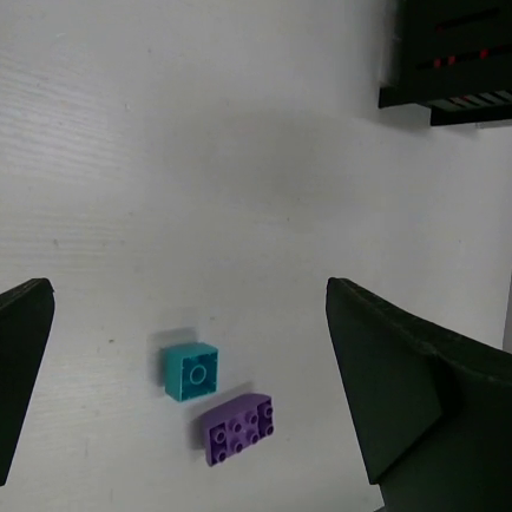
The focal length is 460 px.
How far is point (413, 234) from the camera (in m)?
0.500
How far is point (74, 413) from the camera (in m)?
0.284
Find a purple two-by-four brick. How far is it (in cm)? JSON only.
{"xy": [236, 425], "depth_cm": 33.5}
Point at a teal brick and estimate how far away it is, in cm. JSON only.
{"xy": [191, 363], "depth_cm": 31.1}
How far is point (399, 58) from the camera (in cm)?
45.5
